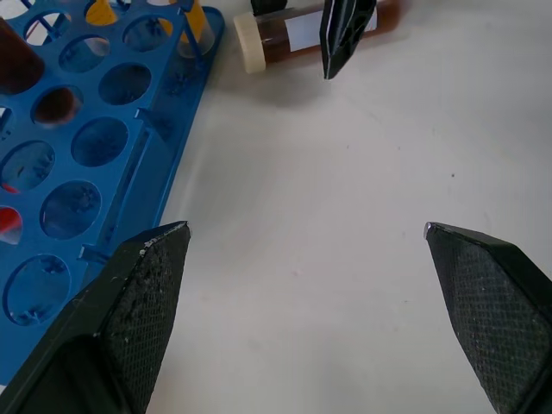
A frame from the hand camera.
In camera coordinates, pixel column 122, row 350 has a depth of 6.0 cm.
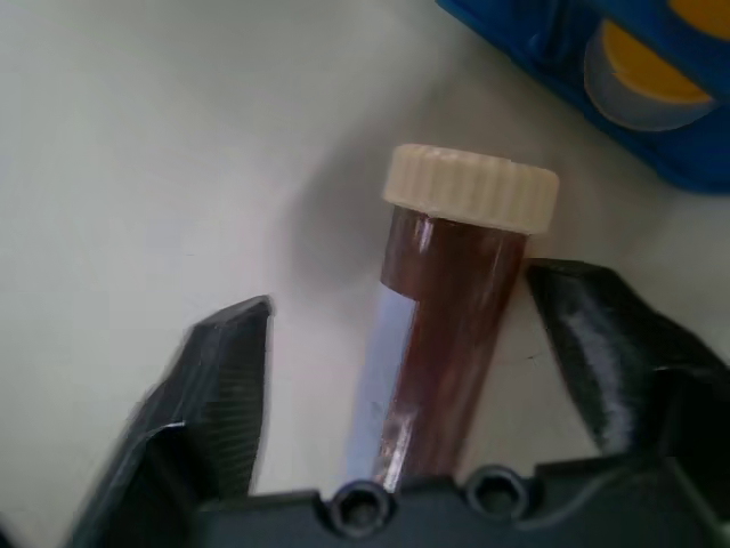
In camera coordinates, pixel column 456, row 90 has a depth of 10.3 cm.
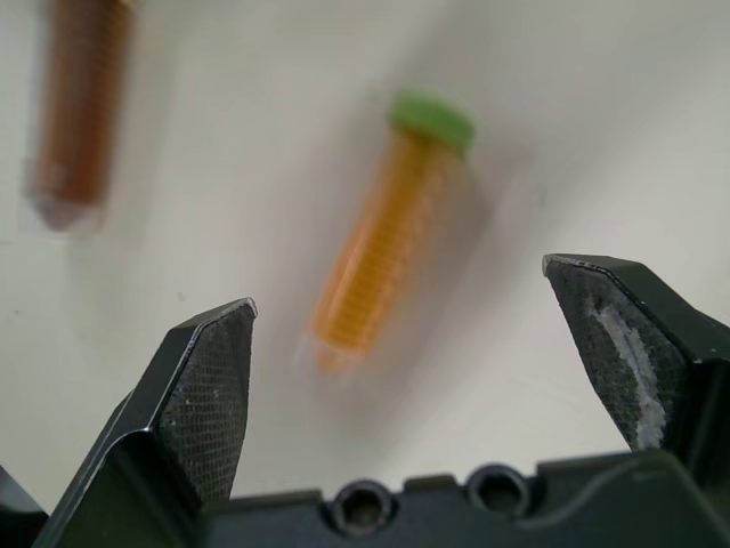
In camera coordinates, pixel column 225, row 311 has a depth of 9.1 cm.
